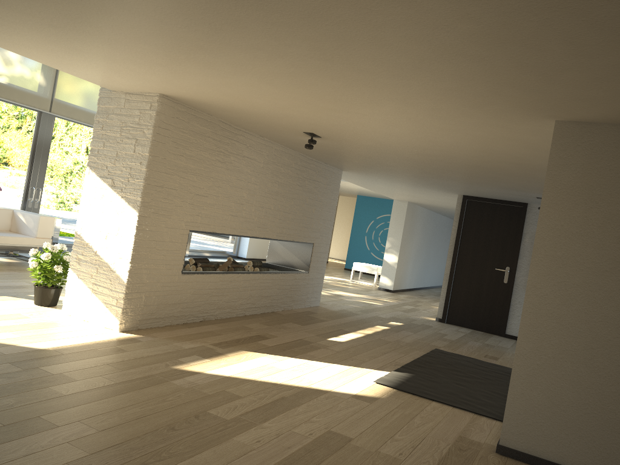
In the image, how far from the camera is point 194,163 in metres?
4.82

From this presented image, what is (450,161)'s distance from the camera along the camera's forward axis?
5226 millimetres

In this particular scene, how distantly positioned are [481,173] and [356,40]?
363cm

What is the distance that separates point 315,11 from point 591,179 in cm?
187

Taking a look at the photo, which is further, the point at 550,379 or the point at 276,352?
the point at 276,352

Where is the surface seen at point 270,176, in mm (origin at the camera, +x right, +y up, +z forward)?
(-435, 547, 5982)

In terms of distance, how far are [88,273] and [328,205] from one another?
3.64 metres

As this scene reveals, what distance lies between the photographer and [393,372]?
4.53 metres

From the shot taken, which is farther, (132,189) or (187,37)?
(132,189)

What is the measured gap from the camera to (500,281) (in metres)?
7.80

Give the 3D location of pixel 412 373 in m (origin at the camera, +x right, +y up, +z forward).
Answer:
(0.88, -1.27, 4.60)

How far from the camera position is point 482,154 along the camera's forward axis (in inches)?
179

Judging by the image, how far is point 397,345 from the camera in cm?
577

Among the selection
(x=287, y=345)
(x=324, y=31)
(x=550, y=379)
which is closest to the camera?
(x=324, y=31)

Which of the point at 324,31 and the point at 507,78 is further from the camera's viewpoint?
the point at 507,78

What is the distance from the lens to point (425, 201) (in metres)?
10.6

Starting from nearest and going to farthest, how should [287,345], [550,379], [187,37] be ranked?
[187,37] → [550,379] → [287,345]

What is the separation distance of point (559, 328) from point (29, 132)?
24.5 ft

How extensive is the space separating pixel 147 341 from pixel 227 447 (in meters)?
1.87

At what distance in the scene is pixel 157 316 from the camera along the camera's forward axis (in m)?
4.69

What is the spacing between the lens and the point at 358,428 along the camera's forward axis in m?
3.12

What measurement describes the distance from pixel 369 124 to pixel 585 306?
1996mm

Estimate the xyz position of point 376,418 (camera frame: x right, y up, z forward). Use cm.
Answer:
(41, -120, 335)
